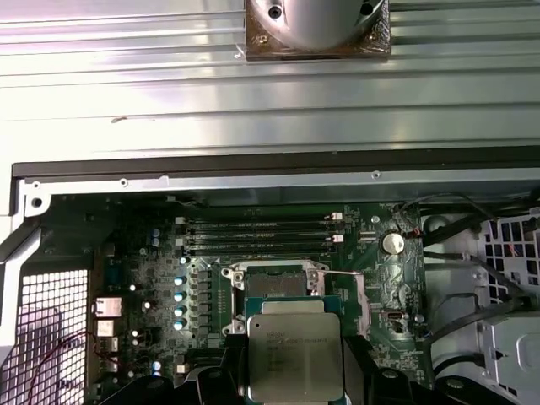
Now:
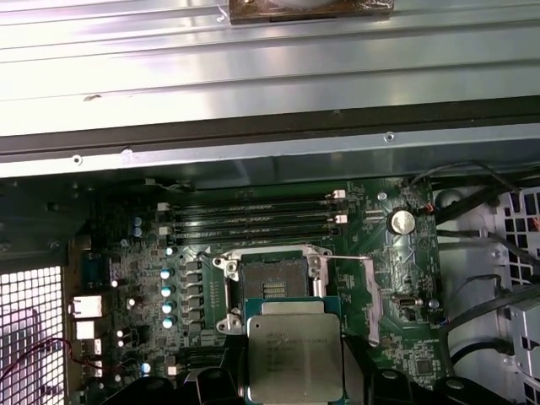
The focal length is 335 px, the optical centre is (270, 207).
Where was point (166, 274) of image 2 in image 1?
[179, 281]
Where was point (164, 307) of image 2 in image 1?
[175, 311]
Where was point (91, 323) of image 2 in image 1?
[111, 322]
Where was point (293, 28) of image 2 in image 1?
[301, 66]
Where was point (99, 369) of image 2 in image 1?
[116, 364]
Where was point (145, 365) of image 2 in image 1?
[156, 363]
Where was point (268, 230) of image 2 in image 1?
[272, 246]
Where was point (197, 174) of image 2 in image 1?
[213, 194]
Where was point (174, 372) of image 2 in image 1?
[182, 370]
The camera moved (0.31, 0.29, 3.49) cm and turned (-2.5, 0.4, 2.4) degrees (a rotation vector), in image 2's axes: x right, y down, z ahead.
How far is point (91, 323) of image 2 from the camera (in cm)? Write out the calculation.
Match in image 1: (111, 322)
Lens distortion: small
Without the rotation = (111, 322) rotated by (2.5, -0.4, -2.4) degrees = (115, 313)
Parallax in x = 115 − 91 = 24 px
Pixels from centre = 115 − 270 = -155 px
Depth = (focal length × move right − pixels from centre × move ahead) / parallax = (335 × 0.31 − (-155) × 3.49) / 24 = (103.85 − (-540.95)) / 24 = 644.8 / 24 = 26.9 cm
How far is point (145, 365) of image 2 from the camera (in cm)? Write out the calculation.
Match in image 1: (156, 363)
Lens distortion: small
Without the rotation = (156, 363) rotated by (2.5, -0.4, -2.4) degrees = (162, 350)
Parallax in x = 162 − 145 = 17 px
Pixels from centre = 162 − 270 = -108 px
Depth = (focal length × move right − pixels from centre × move ahead) / parallax = (335 × 0.31 − (-108) × 3.49) / 17 = (103.85 − (-376.92)) / 17 = 480.77 / 17 = 28.3 cm
